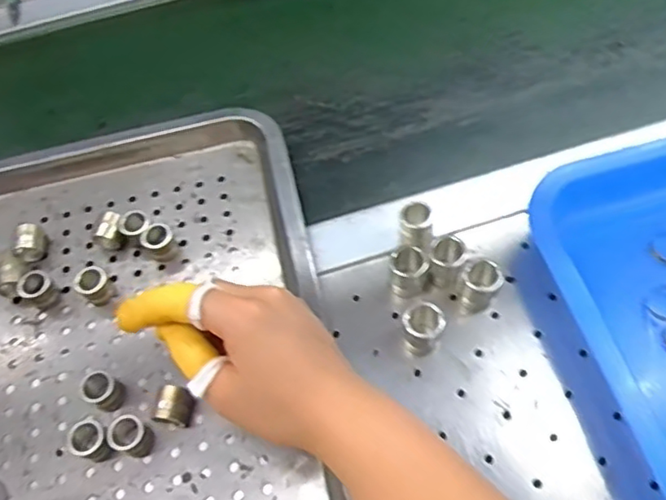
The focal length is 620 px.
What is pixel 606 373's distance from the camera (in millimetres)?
363

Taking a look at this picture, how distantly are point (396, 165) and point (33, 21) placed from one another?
14.91 inches

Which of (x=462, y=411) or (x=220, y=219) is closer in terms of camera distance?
(x=462, y=411)

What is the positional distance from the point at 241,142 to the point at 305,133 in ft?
0.17

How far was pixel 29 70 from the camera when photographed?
0.55 m

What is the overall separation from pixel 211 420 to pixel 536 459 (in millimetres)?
190

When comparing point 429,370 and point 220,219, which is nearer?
point 429,370

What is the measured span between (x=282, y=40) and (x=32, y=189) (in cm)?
24.4

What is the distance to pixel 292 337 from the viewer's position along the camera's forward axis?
11.65 inches

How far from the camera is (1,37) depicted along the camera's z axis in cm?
56.9

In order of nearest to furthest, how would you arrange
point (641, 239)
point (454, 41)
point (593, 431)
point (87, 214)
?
point (593, 431), point (641, 239), point (87, 214), point (454, 41)

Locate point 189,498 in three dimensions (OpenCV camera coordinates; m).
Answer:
(-0.081, 0.140, 0.348)

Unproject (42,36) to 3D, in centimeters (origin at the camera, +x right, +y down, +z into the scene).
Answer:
(-27.0, -19.9, 57.4)

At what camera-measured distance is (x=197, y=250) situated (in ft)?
1.41

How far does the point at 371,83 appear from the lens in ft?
1.66

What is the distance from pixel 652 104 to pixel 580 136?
0.226ft

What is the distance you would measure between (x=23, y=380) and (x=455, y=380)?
271 millimetres

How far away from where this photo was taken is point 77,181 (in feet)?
1.53

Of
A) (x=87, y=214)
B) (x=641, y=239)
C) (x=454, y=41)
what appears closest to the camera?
(x=641, y=239)

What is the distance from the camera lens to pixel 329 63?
529 mm

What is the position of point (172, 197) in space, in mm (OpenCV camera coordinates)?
(-118, -39, 453)

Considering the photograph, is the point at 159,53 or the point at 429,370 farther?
the point at 159,53

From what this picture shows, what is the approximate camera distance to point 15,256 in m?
0.42
